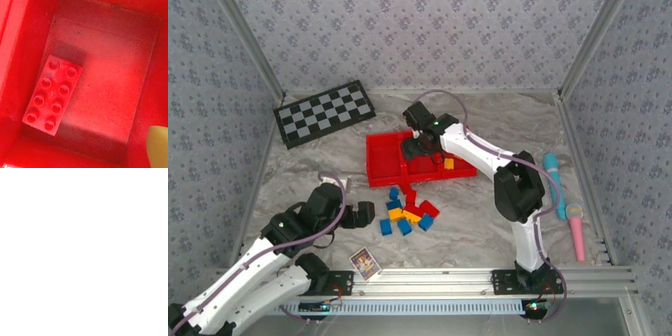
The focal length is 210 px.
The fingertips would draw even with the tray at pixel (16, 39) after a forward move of 1.7 in.
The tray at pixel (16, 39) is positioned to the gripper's left.
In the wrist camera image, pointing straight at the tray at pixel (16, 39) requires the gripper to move up.
